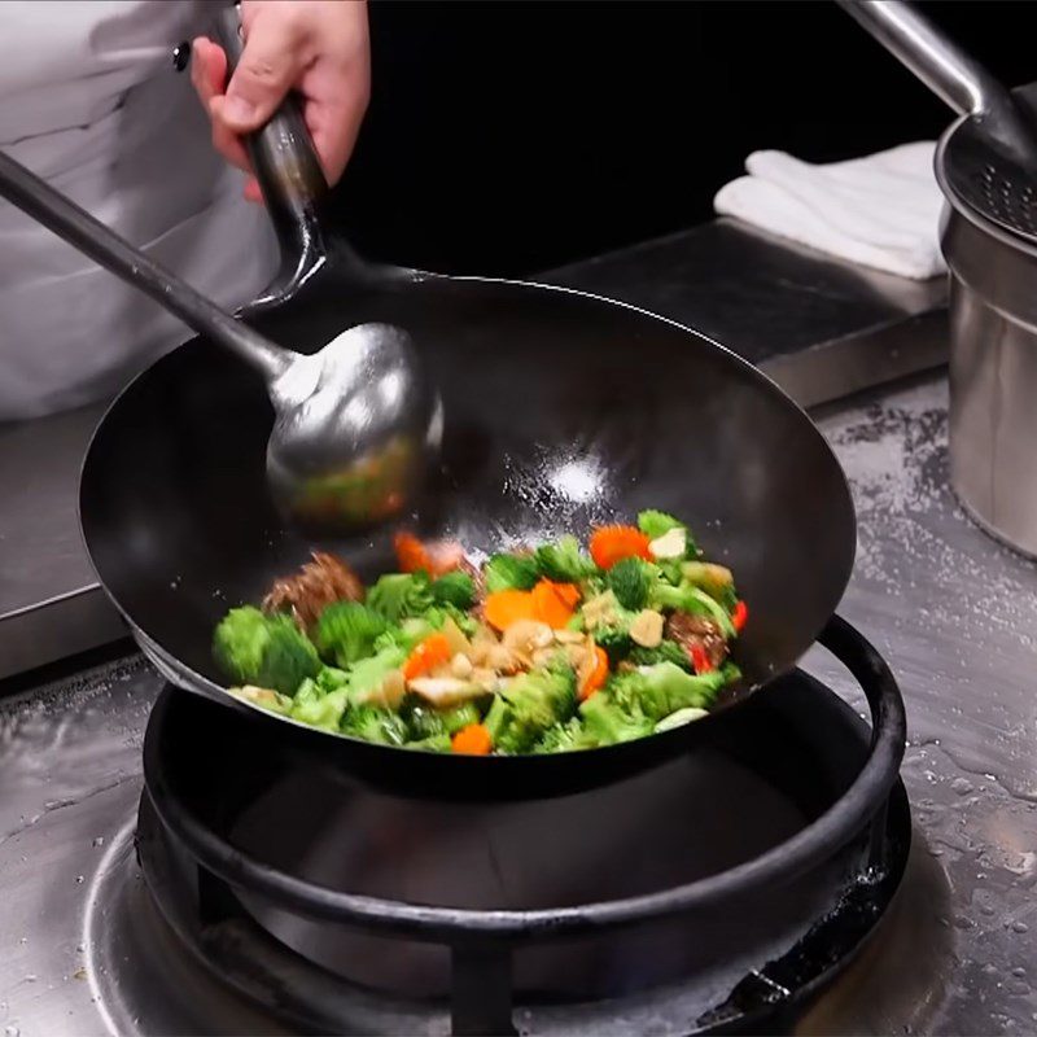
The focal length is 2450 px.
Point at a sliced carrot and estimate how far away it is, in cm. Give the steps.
Pixel: (427, 555)
Opposite edges: (396, 550), (463, 560)
Apparent size = √((463 − 396)² + (560 − 550)²) = 68 px
Real size ≈ 3.4 cm
Distance from the camera = focal length × real size ÷ apparent size = 2450 × 3.4 ÷ 68 = 122.5 cm
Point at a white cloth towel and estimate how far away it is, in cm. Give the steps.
Pixel: (848, 208)
Opposite edges: (723, 187), (939, 221)
Apparent size = √((939 − 723)² + (221 − 187)²) = 219 px
Real size ≈ 14.5 cm
Distance from the camera = focal length × real size ÷ apparent size = 2450 × 14.5 ÷ 219 = 162.2 cm
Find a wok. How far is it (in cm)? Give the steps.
Pixel: (494, 481)
Opposite edges: (90, 450), (847, 497)
Apparent size = √((847 − 90)² + (497 − 450)²) = 758 px
Real size ≈ 37.1 cm
Distance from the camera = focal length × real size ÷ apparent size = 2450 × 37.1 ÷ 758 = 119.9 cm
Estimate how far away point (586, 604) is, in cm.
116.5
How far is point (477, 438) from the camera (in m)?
1.244
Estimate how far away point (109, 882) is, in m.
1.103
